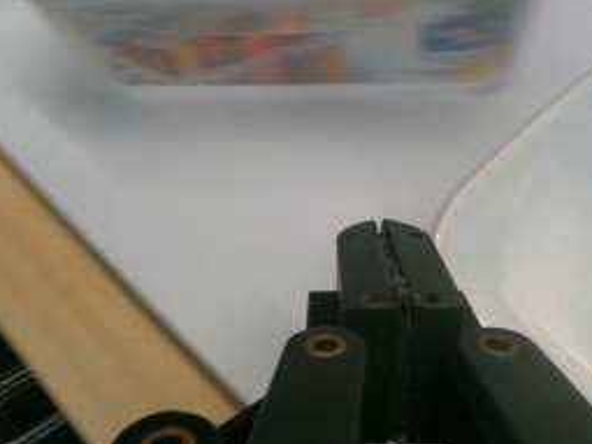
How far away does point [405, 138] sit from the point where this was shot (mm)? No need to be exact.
194 millimetres.
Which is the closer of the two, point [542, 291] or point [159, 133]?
Point [542, 291].
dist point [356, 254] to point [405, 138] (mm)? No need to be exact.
109 millimetres.
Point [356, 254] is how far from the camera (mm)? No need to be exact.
97 millimetres.
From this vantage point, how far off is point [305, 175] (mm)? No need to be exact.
196 millimetres.
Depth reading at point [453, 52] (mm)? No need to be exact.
179 millimetres.
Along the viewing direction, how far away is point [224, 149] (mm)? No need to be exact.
209 millimetres.
